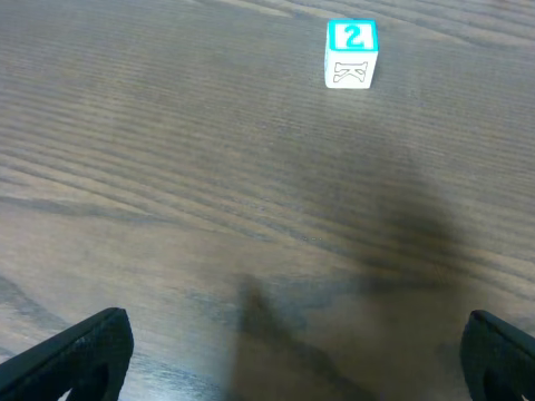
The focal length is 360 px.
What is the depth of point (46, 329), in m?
0.17
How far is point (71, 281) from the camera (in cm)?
17.9
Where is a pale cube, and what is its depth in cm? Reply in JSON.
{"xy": [351, 35], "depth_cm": 21.8}
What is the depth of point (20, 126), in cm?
22.5
